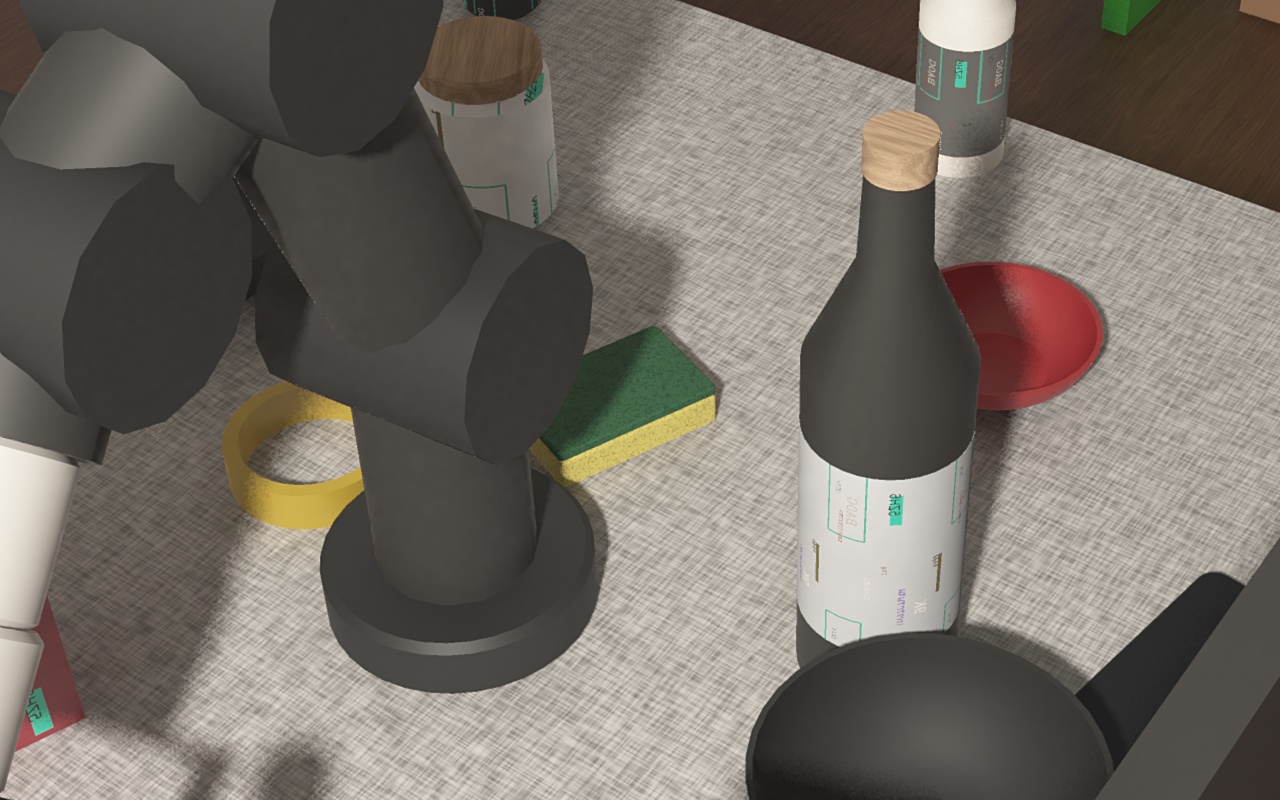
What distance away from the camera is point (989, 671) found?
992mm

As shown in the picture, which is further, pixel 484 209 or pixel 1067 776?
pixel 484 209

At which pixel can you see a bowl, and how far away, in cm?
[1024, 331], 122.7 cm

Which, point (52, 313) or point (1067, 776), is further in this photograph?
point (1067, 776)

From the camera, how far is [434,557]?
1.030 m

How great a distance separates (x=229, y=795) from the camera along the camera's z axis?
3.335ft

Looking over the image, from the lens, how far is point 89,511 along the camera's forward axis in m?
1.158

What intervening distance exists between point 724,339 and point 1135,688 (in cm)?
32.4

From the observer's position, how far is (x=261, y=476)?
1.173 metres

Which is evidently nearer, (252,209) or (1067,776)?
(1067,776)

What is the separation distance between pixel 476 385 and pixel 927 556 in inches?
8.37

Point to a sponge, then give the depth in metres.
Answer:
(625, 406), 1.165 metres

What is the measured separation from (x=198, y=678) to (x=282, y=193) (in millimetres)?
322

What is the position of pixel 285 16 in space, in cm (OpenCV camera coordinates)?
(-11.6, -12.6, 73.0)

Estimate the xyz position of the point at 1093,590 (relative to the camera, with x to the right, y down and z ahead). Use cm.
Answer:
(22.2, 9.3, 109.1)

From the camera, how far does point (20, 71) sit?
10.099 ft

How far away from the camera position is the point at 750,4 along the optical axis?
10.290 feet

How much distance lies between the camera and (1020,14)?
3.091 metres

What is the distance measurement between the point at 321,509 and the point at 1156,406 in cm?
44.3
